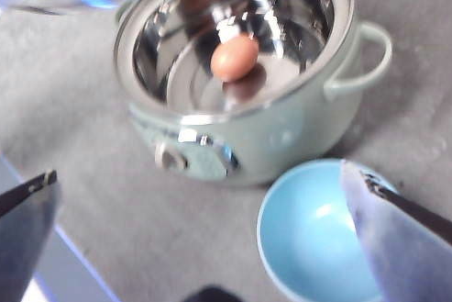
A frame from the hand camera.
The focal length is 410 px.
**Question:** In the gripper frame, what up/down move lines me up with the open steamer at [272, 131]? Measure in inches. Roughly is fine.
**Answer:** 3 in down

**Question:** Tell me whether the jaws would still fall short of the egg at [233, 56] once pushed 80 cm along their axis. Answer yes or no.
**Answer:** no

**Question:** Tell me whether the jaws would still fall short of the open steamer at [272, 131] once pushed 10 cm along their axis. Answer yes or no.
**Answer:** yes

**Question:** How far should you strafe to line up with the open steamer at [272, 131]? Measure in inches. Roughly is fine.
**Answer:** 2 in to the right

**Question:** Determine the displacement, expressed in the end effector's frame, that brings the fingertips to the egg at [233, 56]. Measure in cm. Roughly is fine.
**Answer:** 3 cm to the right / 4 cm down / 31 cm forward

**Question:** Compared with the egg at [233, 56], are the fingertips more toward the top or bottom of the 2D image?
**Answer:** bottom

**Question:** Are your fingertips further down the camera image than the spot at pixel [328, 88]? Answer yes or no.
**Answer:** yes

